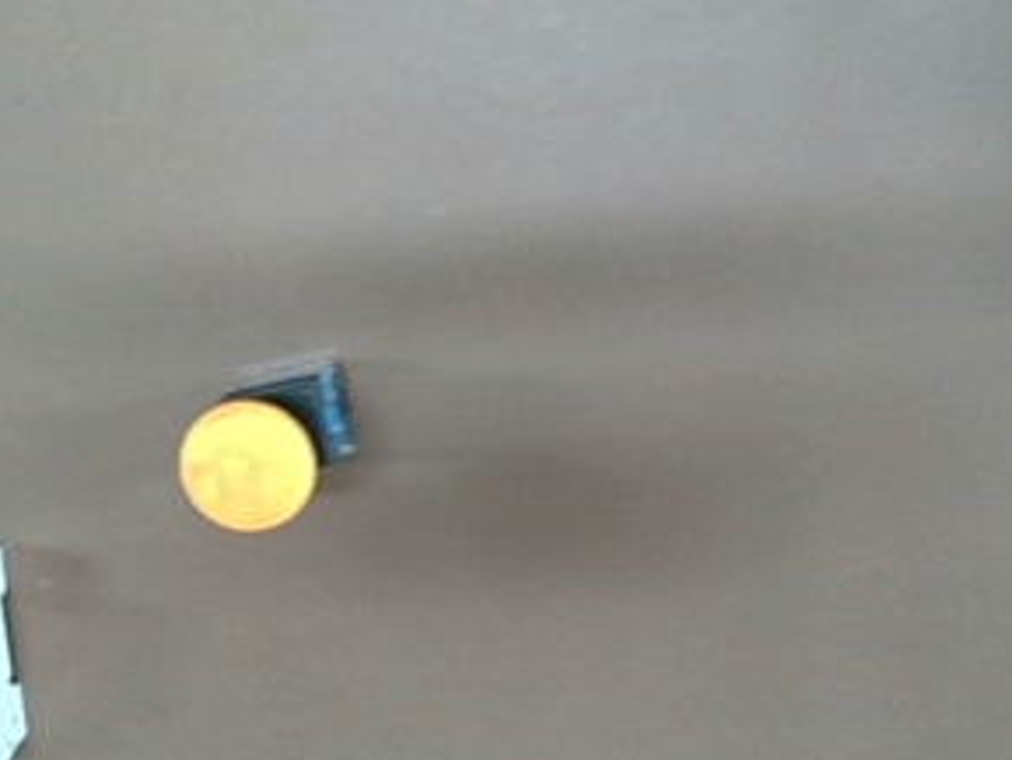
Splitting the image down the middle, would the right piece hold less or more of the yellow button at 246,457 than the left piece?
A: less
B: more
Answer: A: less
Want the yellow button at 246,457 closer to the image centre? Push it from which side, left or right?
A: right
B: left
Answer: B: left
